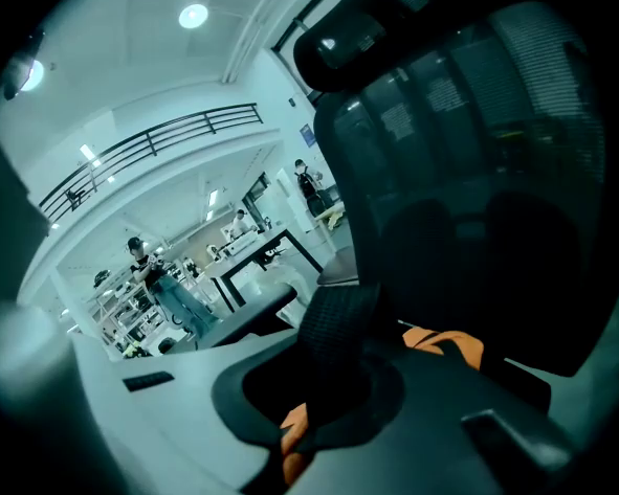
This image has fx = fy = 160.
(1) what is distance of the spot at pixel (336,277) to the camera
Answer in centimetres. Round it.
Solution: 78 cm
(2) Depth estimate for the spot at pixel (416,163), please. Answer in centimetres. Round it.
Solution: 20 cm
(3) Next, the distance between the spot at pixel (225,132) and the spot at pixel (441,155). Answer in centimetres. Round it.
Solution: 376 cm
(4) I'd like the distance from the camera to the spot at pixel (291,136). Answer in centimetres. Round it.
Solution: 322 cm
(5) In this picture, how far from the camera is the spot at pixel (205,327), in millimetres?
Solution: 1671 mm
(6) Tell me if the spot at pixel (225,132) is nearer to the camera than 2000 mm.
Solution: No
